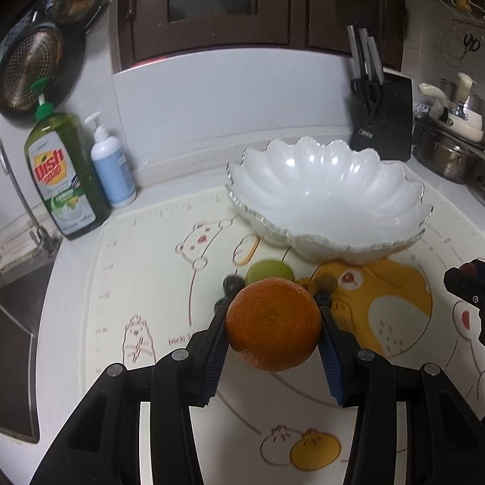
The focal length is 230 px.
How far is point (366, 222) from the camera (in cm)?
31.6
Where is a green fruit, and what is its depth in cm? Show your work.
Position in the image: (268, 268)
Edges: (246, 273), (291, 269)
Apparent size = √((291 − 246)² + (273 − 269)²) = 45 px
Actual size ≈ 4.2 cm
Distance = focal length × actual size / apparent size = 230 × 4.2 / 45 = 21.5 cm
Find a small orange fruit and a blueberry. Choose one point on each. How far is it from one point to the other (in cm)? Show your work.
Small orange fruit: at (274, 319), depth ≈ 9.1 cm
Blueberry: at (232, 282), depth ≈ 22.4 cm
Offset across the image ≈ 4.0 cm
Depth offset = 22.4 − 9.1 = 13.3 cm
Distance = √(offset across the image² + depth offset²) = √(4.0² + 13.3²) = 13.9 cm
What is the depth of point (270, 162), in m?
0.367
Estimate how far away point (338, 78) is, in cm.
40.1
